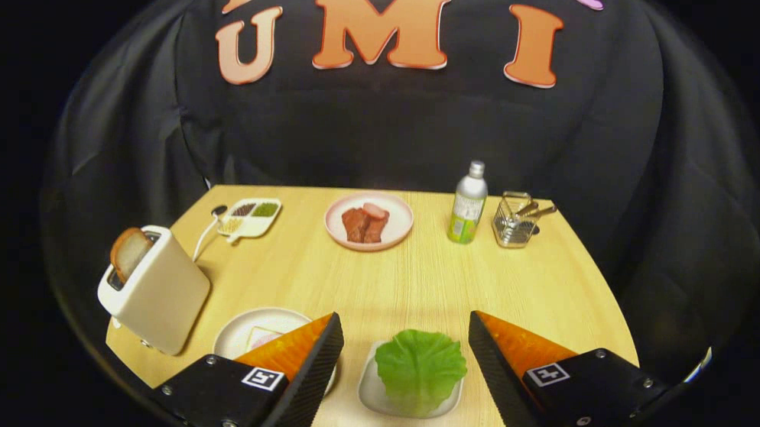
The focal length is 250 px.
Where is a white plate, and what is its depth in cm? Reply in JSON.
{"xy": [396, 230], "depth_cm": 56.3}
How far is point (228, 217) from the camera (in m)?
0.55
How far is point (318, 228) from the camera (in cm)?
56.4
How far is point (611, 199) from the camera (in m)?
0.65
